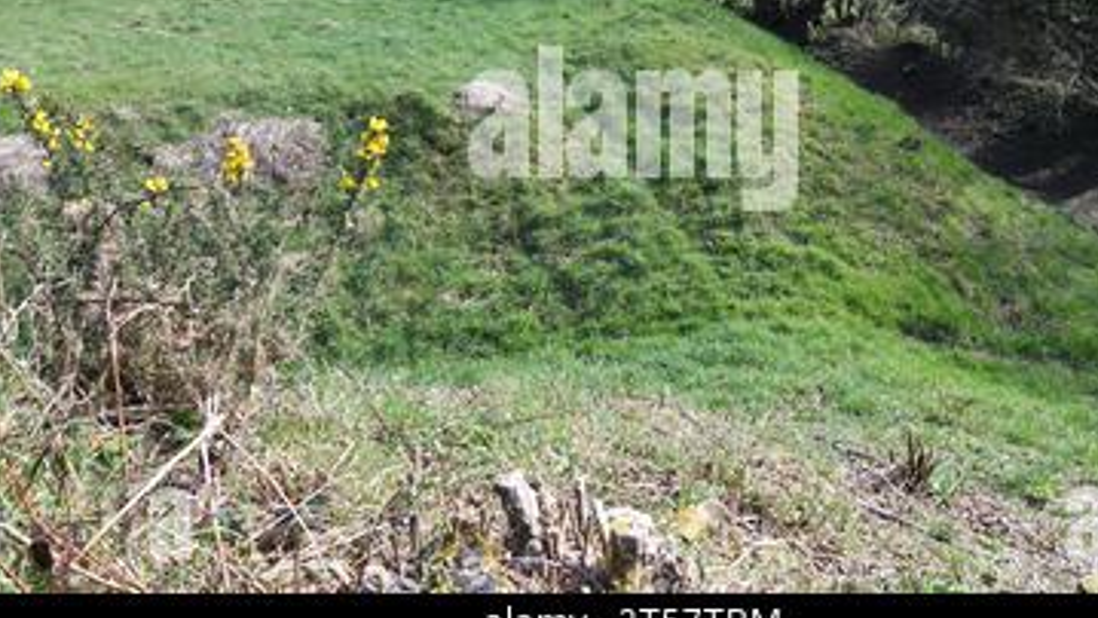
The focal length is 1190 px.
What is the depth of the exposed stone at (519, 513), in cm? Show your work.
Edge pixels: (510, 471), (533, 556)
True size ≈ 24.2 cm
Size in pixels = √((533 - 510)² + (556 - 471)²) = 88 px
Distance = focal length · true size / size in pixels = 1190 · 24.2 / 88 = 327.2 cm
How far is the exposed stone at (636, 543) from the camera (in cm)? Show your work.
Edge pixels: (630, 506), (630, 590)
True size ≈ 21.9 cm
Size in pixels = 590 - 506 = 84 px
Distance = focal length · true size / size in pixels = 1190 · 21.9 / 84 = 310.2 cm
